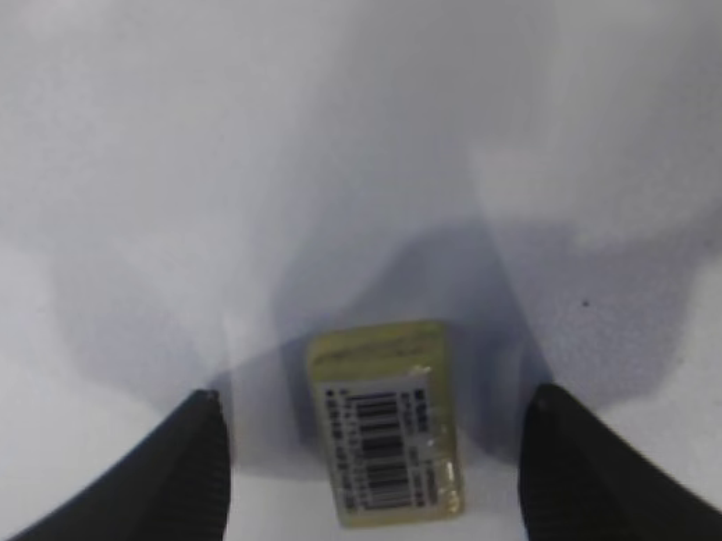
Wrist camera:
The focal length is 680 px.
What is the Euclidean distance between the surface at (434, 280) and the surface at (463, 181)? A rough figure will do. ~17 mm
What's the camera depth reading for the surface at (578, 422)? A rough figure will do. ~100 mm
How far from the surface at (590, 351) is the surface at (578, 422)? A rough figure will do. ~18 mm
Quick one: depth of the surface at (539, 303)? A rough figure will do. ~112 mm
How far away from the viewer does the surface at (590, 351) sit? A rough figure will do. ~115 mm
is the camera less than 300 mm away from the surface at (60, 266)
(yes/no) Yes
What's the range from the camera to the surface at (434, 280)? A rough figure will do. ~111 mm
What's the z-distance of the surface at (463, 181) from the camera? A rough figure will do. ~105 mm
